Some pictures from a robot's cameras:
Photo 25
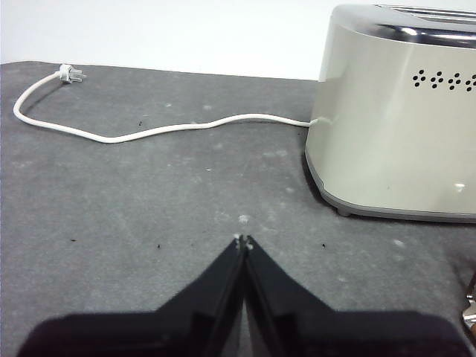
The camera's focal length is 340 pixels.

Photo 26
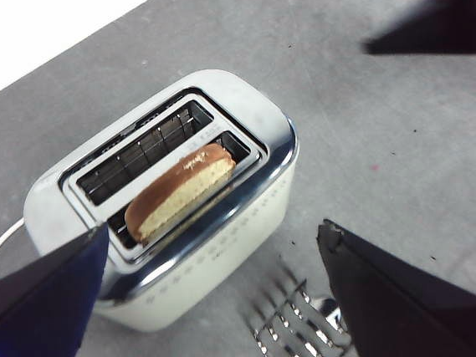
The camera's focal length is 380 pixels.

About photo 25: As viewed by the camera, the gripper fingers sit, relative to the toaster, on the left.
